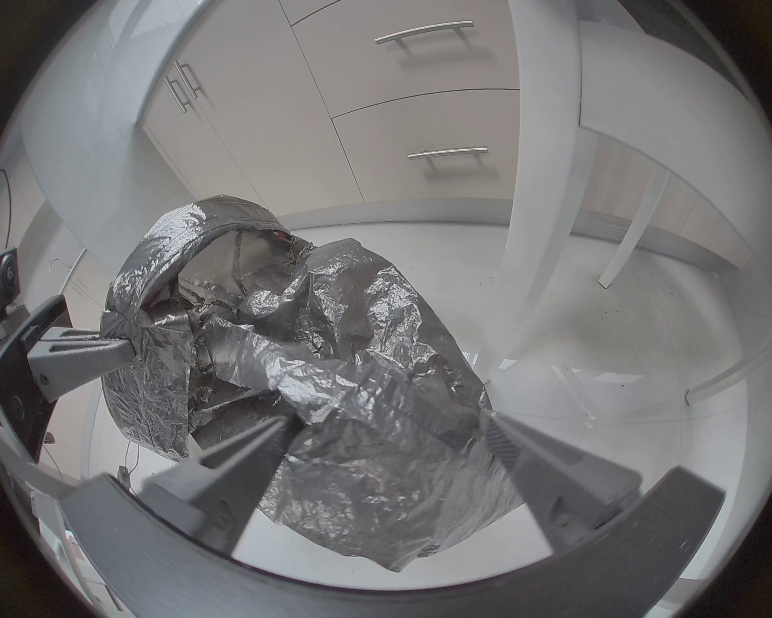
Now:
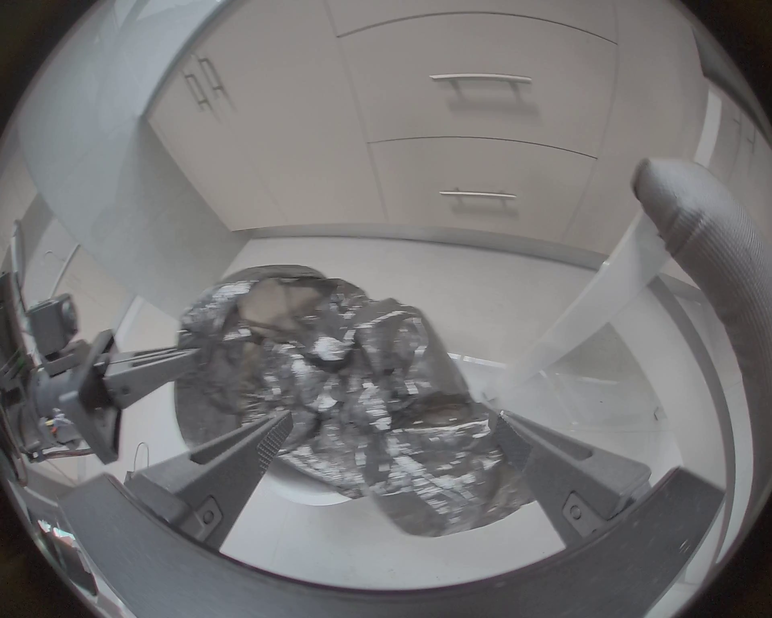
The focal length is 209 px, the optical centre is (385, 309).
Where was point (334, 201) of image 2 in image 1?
[309, 185]
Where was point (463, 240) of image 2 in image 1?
[448, 216]
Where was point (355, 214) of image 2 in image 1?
[331, 197]
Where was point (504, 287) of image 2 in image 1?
[494, 259]
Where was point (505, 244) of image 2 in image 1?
[493, 215]
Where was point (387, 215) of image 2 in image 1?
[362, 193]
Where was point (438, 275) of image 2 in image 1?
[420, 252]
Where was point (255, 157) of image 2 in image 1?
[236, 151]
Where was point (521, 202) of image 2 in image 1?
[498, 158]
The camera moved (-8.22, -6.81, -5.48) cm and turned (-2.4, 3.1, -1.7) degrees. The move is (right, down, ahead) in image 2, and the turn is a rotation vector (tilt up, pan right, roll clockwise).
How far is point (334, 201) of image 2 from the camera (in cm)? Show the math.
In image 1: (309, 185)
Lens distortion: too large to triangulate
Estimated depth ≈ 53.5 cm
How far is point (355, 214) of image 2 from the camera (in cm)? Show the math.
In image 1: (331, 197)
Lens distortion: too large to triangulate
Estimated depth ≈ 55.9 cm
